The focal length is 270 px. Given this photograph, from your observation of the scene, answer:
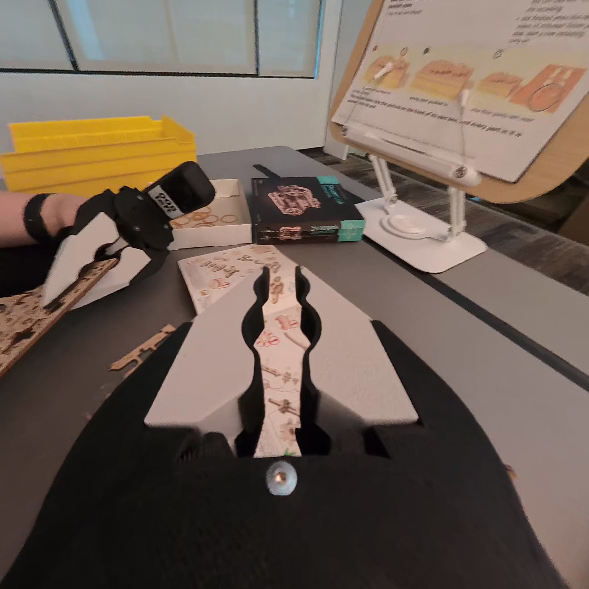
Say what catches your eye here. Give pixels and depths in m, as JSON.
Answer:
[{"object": "document stand", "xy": [543, 171], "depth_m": 0.259}, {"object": "printed instruction sheet", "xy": [229, 274], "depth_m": 0.336}, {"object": "yellow bin", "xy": [99, 153], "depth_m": 0.415}, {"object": "dark model box", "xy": [305, 212], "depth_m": 0.422}]

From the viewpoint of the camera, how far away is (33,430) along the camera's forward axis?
0.201 meters

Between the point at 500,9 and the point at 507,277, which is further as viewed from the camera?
the point at 507,277

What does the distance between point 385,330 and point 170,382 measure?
0.069m

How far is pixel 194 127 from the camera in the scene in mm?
2549

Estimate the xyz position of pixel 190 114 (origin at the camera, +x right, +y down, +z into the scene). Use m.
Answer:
(-0.986, -1.701, 2.471)

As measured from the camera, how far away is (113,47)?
78.99 inches

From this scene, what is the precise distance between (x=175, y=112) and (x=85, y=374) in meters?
2.922

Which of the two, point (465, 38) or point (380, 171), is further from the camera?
point (380, 171)

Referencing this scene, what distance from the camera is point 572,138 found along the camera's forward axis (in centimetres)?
24.4

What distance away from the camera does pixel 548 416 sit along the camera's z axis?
24.5 cm

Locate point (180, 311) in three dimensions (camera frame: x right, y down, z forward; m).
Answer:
(-0.132, 0.019, 0.303)

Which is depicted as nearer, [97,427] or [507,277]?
[97,427]

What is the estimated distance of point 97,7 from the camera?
185.9 cm

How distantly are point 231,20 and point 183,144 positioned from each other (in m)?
2.857

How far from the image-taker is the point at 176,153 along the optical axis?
1.572ft

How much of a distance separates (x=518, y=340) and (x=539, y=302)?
97 millimetres

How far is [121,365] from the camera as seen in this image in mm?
244
